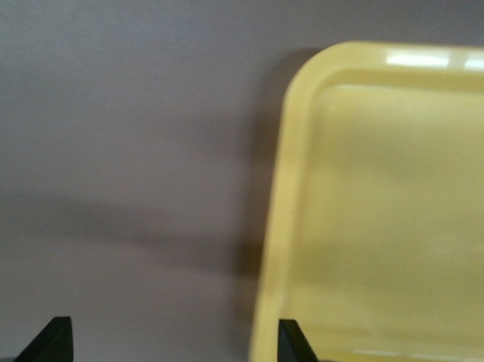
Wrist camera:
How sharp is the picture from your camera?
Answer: Rather soft and slightly blurry.
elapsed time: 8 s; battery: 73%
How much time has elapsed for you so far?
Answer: 8 seconds have elapsed so far.
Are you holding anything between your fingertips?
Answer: No, there is nothing held between my fingertips.
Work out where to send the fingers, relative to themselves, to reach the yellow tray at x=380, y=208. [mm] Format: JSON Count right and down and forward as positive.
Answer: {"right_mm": 143, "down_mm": -42, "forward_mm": 96}
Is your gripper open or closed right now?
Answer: My gripper is open, with a wide gap between its two dark fingertips.
